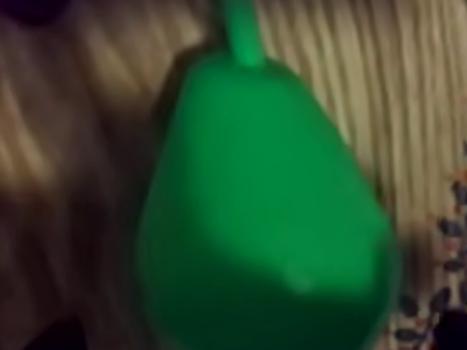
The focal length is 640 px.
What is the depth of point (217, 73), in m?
0.146
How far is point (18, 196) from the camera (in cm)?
18.4
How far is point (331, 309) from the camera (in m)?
0.135
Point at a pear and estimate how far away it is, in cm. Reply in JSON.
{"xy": [268, 255], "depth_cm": 13.3}
